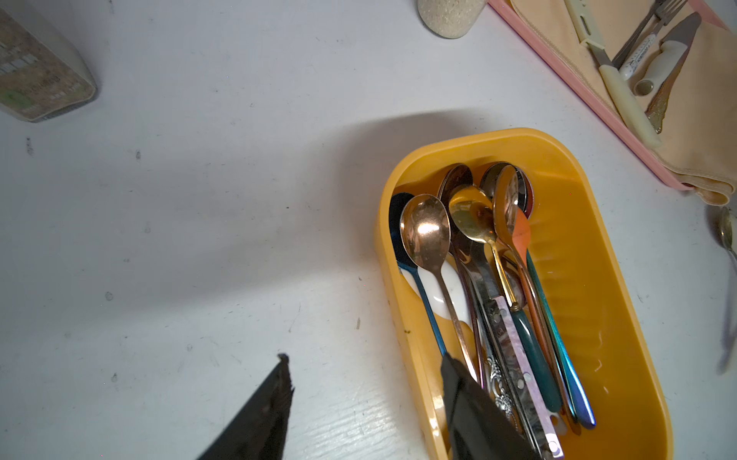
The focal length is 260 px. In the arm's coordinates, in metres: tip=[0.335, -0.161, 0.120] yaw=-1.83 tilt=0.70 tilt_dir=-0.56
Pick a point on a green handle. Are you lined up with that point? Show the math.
Green handle: pixel (546, 384)
Spot straight below the gripper: (333, 324)
Gap right in the image ≈ 0.163 m
Gap up in the image ≈ -0.044 m
Image right, in the arm's axes = (cos(yaw), sin(yaw)) = (cos(-1.83), sin(-1.83)) = (-0.256, -0.967)
Image up, in the arm's axes = (-sin(yaw), cos(yaw)) = (0.967, -0.256)
Move = gap right · image right + gap up · image up = 0.163 · (-0.256, -0.967) + (-0.044) · (0.967, -0.256) = (-0.084, -0.146) m
Goal = tip + move = (0.335, -0.161) + (-0.084, -0.146) = (0.251, -0.307) m
Length of the move = √((-0.084)² + (-0.146)²) = 0.168 m
Lined up (within 0.02 m)? 0.168 ≥ 0.02, so no
